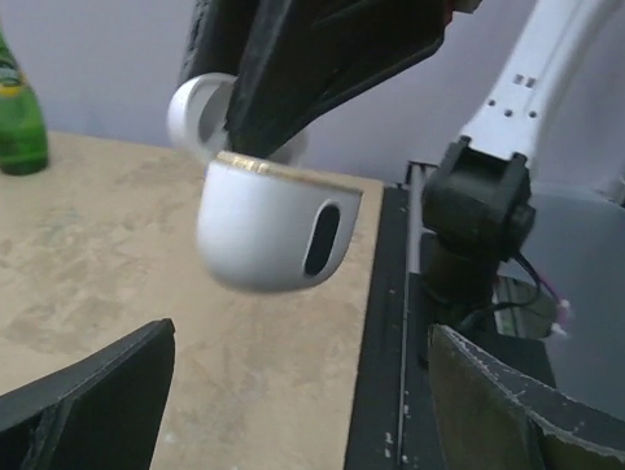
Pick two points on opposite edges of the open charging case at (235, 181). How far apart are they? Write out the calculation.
Actual size ~ 5.5 cm
Edge pixels: (168, 112), (329, 276)
Size in the image = sqrt((329 - 168)**2 + (276 - 112)**2) = 230 px
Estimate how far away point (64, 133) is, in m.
0.740
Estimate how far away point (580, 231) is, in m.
0.619
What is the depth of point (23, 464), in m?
0.074
